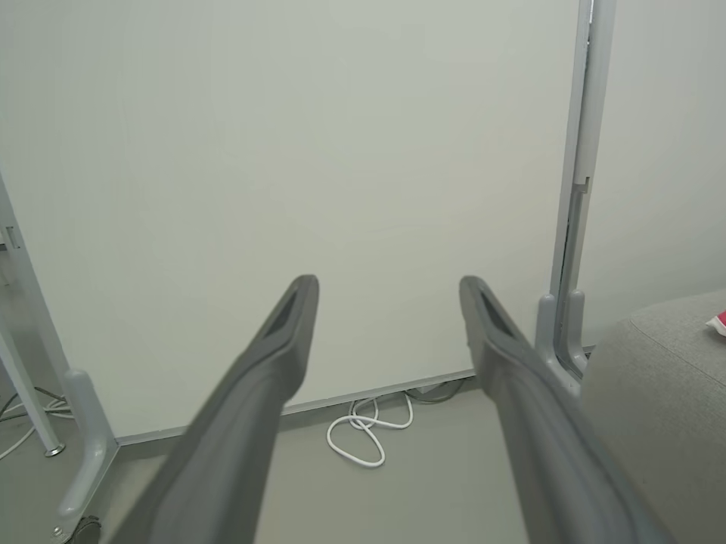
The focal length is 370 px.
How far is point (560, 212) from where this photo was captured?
2.434 feet

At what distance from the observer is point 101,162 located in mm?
598

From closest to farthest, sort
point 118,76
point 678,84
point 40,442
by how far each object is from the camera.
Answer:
point 118,76
point 678,84
point 40,442

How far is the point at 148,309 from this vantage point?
692mm

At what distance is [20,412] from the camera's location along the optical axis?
98.7 cm

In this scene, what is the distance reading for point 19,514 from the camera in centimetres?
71.6

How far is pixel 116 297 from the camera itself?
0.68 meters

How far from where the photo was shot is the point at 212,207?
25.37 inches

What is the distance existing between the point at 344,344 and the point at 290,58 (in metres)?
0.53

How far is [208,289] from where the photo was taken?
693mm

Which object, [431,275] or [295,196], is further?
[431,275]

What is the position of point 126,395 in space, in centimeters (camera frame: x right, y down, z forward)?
(-44.8, 23.6, 74.8)

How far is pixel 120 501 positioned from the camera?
723mm

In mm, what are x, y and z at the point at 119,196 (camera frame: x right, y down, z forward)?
(-387, -122, 619)

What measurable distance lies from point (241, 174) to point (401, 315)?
0.41 m

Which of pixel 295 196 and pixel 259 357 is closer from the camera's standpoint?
pixel 259 357

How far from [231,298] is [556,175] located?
2.233 ft

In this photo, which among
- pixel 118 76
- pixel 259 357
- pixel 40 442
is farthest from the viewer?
pixel 40 442

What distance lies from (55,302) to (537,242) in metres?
0.91

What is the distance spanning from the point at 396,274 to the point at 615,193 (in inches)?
20.10

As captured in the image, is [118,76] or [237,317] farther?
[237,317]

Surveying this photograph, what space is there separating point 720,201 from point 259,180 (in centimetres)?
104.5

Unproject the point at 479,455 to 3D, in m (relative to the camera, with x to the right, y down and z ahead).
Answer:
(0.236, 0.373, 0.732)
